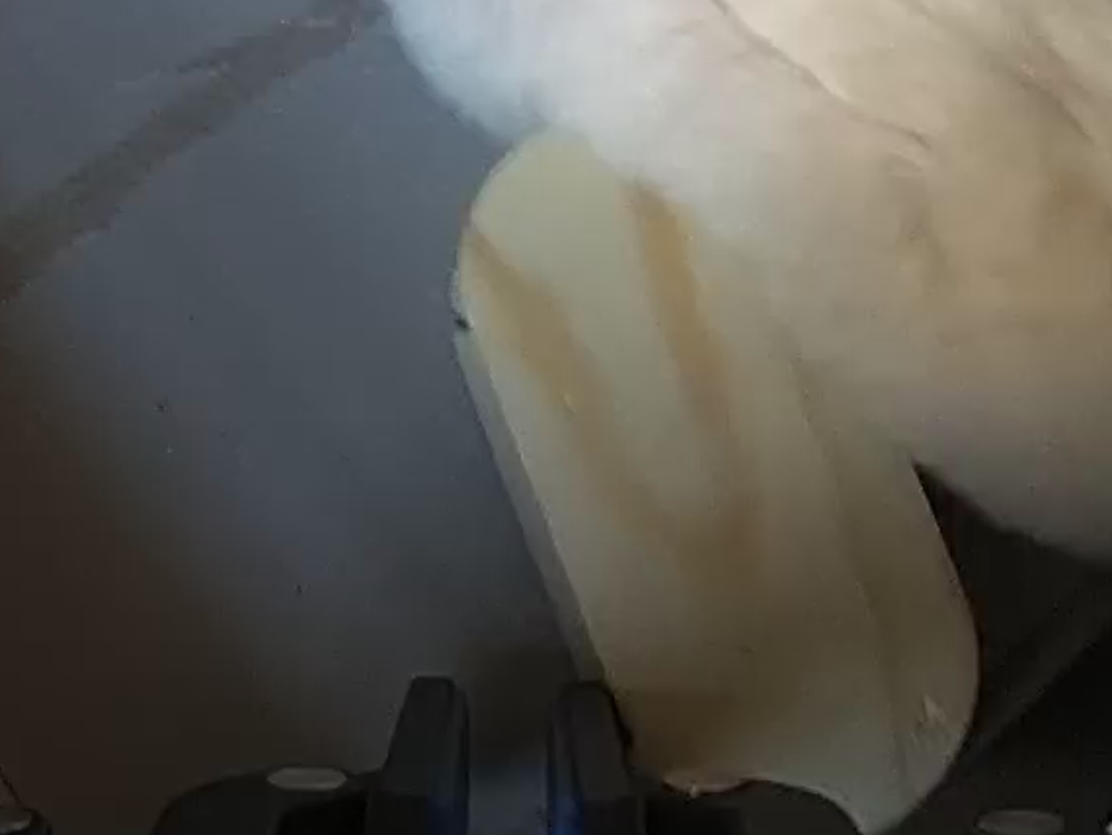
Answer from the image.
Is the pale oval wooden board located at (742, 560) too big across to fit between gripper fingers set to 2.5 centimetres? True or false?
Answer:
True.
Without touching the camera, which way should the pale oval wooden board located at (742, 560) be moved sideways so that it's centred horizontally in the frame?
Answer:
left
